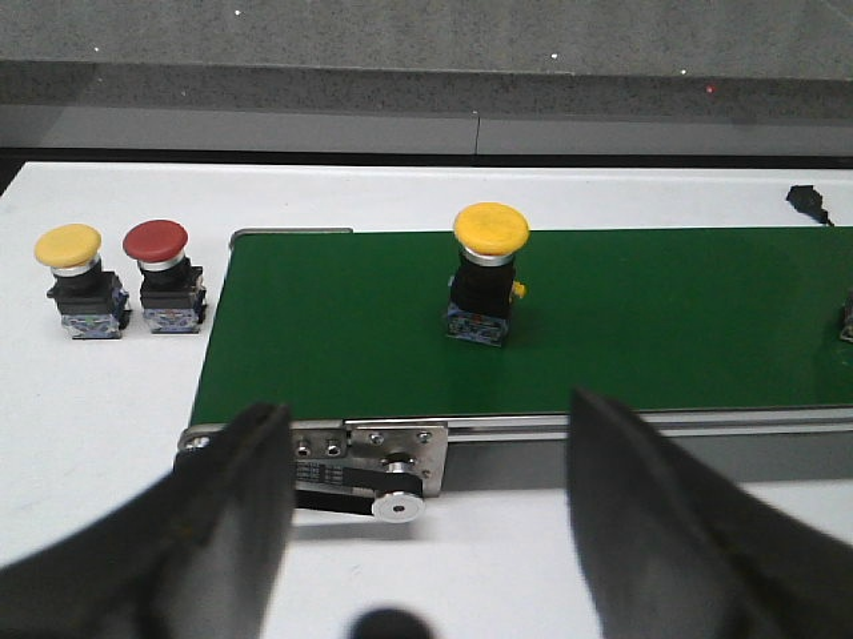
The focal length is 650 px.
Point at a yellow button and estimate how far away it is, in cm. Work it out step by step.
Position in the image: (489, 226)
Endpoints: (453, 228), (528, 228)
Apparent span = 528 - 453 = 75 px
Physical span ≈ 3.7 cm
Distance = focal length · physical span / apparent span = 650 · 3.7 / 75 = 32.1 cm
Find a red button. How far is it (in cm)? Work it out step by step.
Position in the image: (155, 240)
Endpoints: (124, 240), (187, 240)
Apparent span = 187 - 124 = 63 px
Physical span ≈ 3.8 cm
Distance = focal length · physical span / apparent span = 650 · 3.8 / 63 = 39.2 cm
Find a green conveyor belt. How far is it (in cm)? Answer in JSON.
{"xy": [685, 318], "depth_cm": 38.6}
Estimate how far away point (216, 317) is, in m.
0.379
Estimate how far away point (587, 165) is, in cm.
63.0
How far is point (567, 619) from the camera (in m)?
0.326
